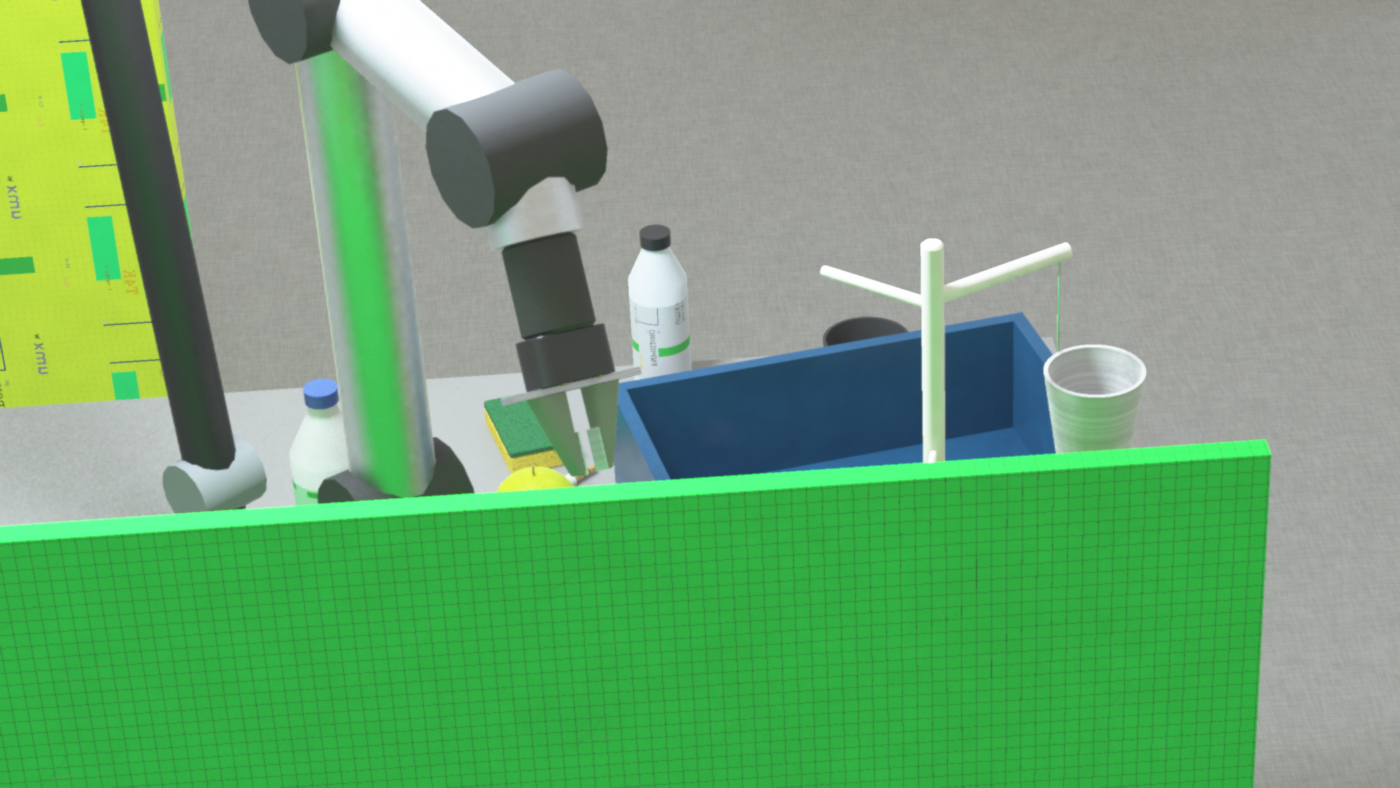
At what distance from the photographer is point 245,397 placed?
128.75 inches

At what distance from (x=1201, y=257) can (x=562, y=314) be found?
9.381ft

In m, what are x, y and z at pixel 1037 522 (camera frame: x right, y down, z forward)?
(0.236, 0.090, 2.315)

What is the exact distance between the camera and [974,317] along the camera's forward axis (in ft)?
16.497

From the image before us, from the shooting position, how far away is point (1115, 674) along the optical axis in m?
2.387

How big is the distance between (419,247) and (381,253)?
2683mm

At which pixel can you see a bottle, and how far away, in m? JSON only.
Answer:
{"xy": [659, 307], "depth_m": 3.185}

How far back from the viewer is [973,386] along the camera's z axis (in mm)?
3117

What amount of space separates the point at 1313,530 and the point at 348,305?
7.134ft

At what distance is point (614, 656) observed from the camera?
2.354 m

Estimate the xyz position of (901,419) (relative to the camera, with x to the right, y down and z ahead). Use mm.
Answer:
(190, 24, 3114)

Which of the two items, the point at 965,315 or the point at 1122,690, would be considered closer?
the point at 1122,690

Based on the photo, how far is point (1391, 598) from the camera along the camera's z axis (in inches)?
171.31

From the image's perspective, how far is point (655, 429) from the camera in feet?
9.998

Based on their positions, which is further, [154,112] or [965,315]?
[965,315]

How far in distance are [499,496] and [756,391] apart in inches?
31.00

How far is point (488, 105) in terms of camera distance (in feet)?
7.967

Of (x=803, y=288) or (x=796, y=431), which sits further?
(x=803, y=288)
